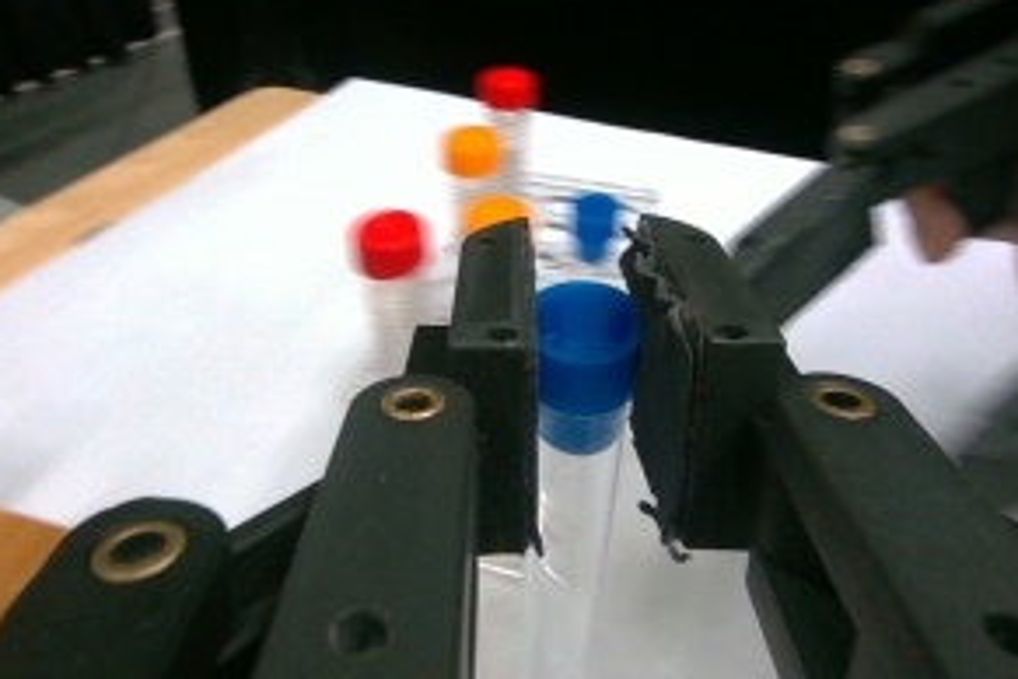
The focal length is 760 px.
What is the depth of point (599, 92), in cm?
107.6
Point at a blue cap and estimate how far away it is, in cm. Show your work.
Pixel: (585, 309)
Endpoints: (587, 281), (587, 453)
Span in the image = 453 - 281 = 172 px
Physical span ≈ 2.1 cm
Distance from the camera = focal length × physical span / span in the image = 760 × 2.1 / 172 = 9.3 cm
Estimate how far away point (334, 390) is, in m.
0.337
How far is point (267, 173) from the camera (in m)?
0.502
